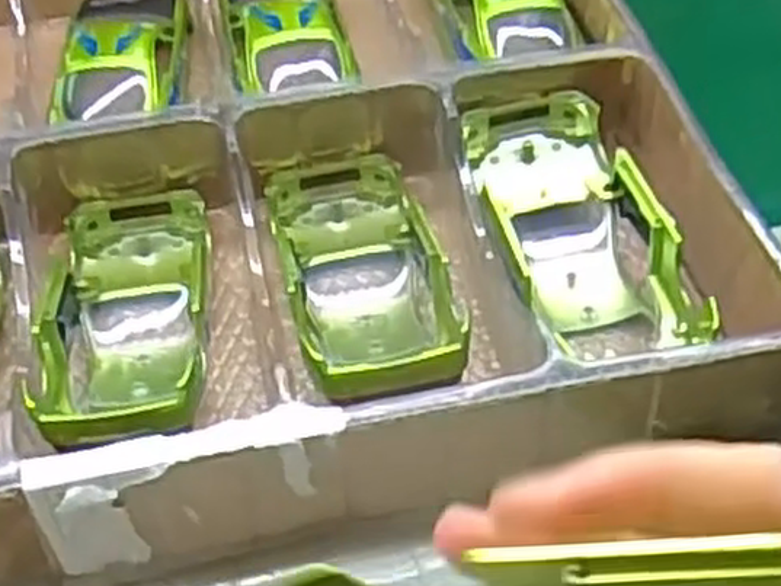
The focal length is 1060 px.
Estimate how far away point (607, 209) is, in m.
0.36
